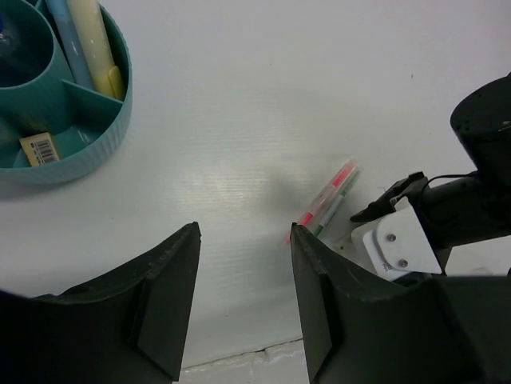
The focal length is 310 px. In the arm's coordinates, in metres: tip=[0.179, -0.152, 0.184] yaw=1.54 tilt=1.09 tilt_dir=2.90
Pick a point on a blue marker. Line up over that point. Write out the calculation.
Blue marker: pixel (81, 63)
Going straight down, the gripper lands at: (183, 241)
Error right in the picture ≈ -0.093 m
Error up in the picture ≈ 0.131 m
Picture right, in the arm's axes = (cos(yaw), sin(yaw)) = (cos(1.54), sin(1.54)) = (0.031, 1.000)
Picture up, in the arm's axes = (-sin(yaw), cos(yaw)) = (-1.000, 0.031)
Move = error right × picture right + error up × picture up = -0.093 × (0.031, 1.000) + 0.131 × (-1.000, 0.031) = (-0.134, -0.089) m
New position = tip + move = (0.179, -0.152) + (-0.134, -0.089) = (0.045, -0.241) m
Length of the move = √((-0.134)² + (-0.089)²) = 0.161 m
Lined up already (within 0.02 m)? 0.161 ≥ 0.02, so no
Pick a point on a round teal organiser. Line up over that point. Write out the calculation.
Round teal organiser: pixel (88, 122)
Going straight down, the gripper lands at: (183, 241)
Error right in the picture ≈ -0.090 m
Error up in the picture ≈ 0.101 m
Picture right, in the arm's axes = (cos(yaw), sin(yaw)) = (cos(1.54), sin(1.54)) = (0.031, 1.000)
Picture up, in the arm's axes = (-sin(yaw), cos(yaw)) = (-1.000, 0.031)
Move = error right × picture right + error up × picture up = -0.090 × (0.031, 1.000) + 0.101 × (-1.000, 0.031) = (-0.104, -0.087) m
New position = tip + move = (0.179, -0.152) + (-0.104, -0.087) = (0.075, -0.239) m
Length of the move = √((-0.104)² + (-0.087)²) = 0.136 m
Lined up already (within 0.02 m)? 0.136 ≥ 0.02, so no
